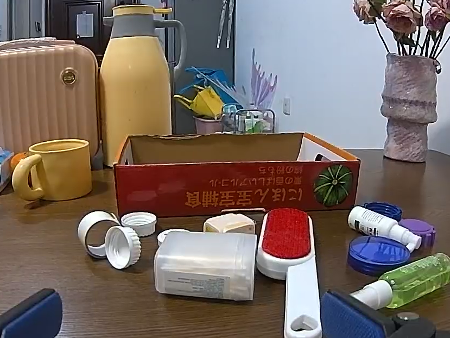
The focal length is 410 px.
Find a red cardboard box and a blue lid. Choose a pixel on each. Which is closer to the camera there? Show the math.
Red cardboard box: at (207, 174), depth ≈ 49.7 cm
Blue lid: at (370, 255), depth ≈ 36.6 cm
Compare the depths: 36.6 < 49.7
Closer to the camera: blue lid
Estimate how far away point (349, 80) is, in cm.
147.5
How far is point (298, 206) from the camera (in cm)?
52.4
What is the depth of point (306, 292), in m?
0.301
